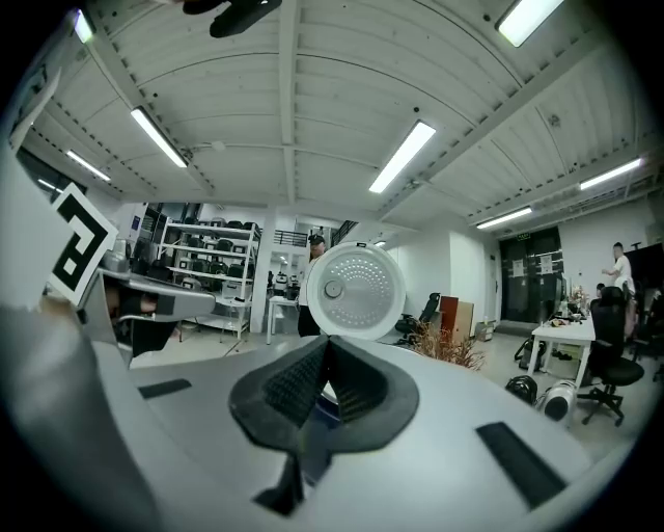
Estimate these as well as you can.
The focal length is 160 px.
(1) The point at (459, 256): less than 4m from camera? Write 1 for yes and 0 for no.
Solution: 1
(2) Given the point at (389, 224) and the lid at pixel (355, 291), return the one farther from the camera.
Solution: the point at (389, 224)
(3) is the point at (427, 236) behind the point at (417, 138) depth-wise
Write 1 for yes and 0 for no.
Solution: 1
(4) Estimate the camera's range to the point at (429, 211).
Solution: 3.12m
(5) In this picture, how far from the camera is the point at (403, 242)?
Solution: 4.29m
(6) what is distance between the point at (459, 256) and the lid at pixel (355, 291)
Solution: 3.58m
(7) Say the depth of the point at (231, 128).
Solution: 1.45m
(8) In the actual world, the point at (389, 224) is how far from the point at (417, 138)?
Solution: 2.61m
